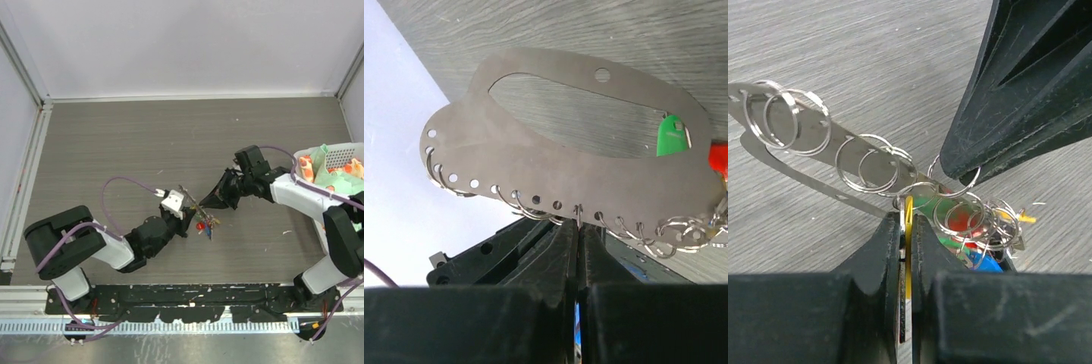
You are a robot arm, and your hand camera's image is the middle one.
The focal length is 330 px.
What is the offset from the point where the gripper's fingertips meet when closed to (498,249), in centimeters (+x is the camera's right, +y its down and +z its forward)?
(-4.3, 2.0, 5.2)

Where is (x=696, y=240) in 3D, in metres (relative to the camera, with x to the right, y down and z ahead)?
(0.070, 0.027, 0.144)

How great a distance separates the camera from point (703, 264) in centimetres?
27.1

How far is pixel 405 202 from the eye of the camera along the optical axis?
2.419 feet

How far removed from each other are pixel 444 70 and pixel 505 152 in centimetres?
41.6

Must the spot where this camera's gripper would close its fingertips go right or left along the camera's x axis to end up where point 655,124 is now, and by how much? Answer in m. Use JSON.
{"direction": "right", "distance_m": 0.054}

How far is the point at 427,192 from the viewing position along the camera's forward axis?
75.5 centimetres

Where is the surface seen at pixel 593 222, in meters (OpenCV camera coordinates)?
(0.023, 0.019, 0.152)

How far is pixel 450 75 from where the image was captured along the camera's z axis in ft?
1.684

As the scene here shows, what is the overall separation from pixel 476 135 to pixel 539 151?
0.096 feet

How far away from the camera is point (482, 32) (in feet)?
1.038

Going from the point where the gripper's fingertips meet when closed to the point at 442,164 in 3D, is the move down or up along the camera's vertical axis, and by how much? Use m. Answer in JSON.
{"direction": "up", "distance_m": 0.028}

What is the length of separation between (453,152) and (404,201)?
2.088 feet

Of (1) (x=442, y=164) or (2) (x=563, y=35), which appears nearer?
(1) (x=442, y=164)

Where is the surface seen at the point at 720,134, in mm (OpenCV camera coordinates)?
(92, -25, 162)

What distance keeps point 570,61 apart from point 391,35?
61.5 cm

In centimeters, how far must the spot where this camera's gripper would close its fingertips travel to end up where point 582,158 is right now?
3.1

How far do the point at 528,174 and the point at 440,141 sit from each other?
4.2 centimetres

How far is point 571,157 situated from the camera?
0.503ft

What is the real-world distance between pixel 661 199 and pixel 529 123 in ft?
0.828

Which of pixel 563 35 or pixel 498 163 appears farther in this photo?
pixel 563 35

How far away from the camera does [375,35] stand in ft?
2.087

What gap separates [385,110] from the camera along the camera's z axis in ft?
2.213

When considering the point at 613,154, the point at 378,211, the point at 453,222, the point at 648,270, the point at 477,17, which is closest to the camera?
the point at 613,154

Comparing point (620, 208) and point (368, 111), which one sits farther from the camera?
point (368, 111)

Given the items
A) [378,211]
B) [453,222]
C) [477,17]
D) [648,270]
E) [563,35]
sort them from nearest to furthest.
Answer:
1. [563,35]
2. [477,17]
3. [648,270]
4. [378,211]
5. [453,222]

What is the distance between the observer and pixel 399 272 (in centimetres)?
76.8
